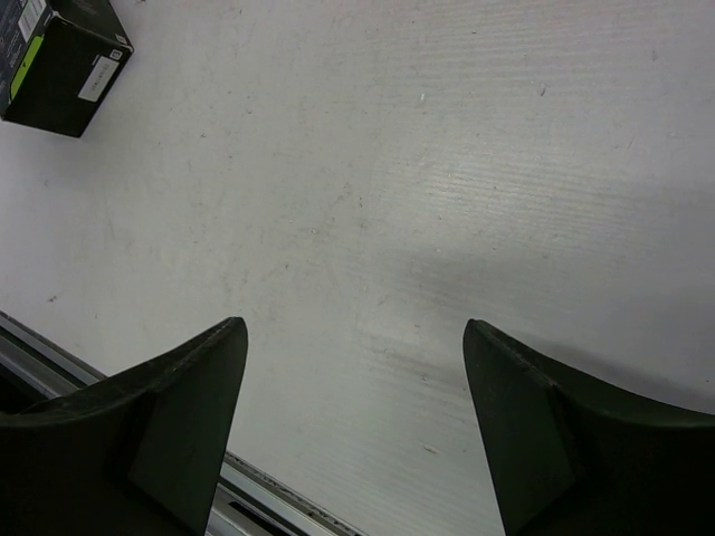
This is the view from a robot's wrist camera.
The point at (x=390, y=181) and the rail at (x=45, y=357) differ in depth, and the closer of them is the point at (x=390, y=181).
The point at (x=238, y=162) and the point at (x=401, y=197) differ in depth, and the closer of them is the point at (x=401, y=197).
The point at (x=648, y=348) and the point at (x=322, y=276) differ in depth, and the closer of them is the point at (x=648, y=348).
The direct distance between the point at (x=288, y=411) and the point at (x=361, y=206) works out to 12.1 cm.
